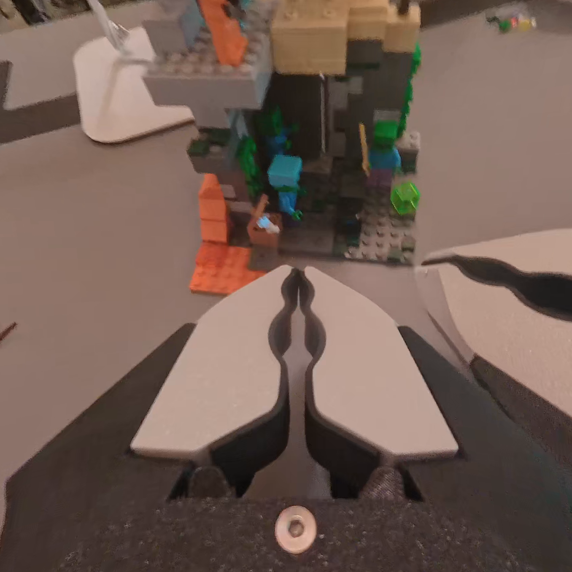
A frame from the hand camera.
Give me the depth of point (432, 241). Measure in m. 0.204 metres
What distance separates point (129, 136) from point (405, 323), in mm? 252 millimetres
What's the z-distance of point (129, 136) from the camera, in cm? 27.7 centimetres
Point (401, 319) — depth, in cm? 18.2 centimetres
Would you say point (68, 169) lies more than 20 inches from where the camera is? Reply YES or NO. NO
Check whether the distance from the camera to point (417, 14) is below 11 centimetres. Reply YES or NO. NO
